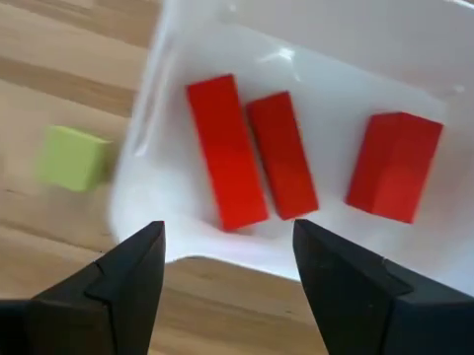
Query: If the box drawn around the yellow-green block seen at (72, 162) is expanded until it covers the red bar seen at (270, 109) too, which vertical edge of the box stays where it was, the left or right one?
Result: left
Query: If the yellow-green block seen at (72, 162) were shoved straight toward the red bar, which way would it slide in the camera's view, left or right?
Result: right
